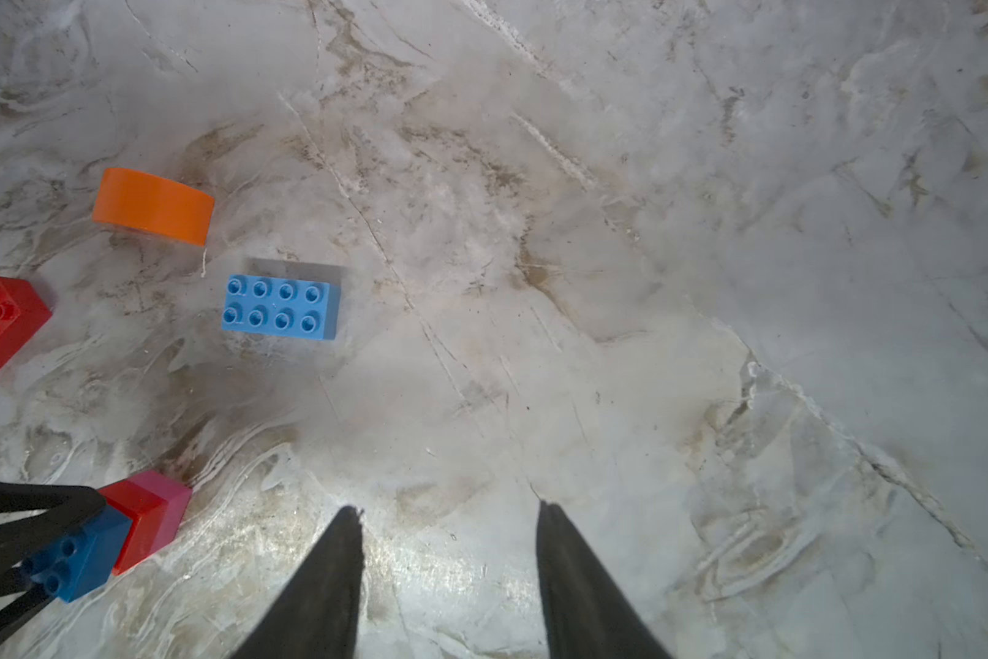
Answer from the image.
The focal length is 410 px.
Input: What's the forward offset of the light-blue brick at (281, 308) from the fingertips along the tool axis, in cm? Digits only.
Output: 15.2
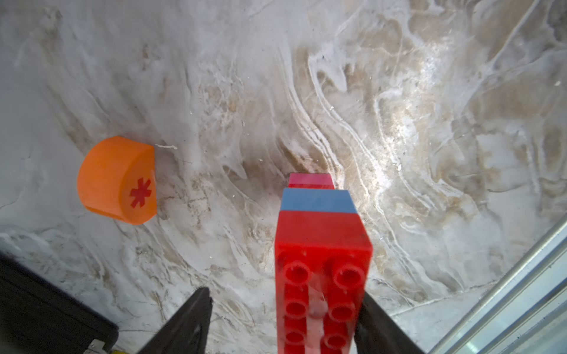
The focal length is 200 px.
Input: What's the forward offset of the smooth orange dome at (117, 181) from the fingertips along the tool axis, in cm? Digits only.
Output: 6.2
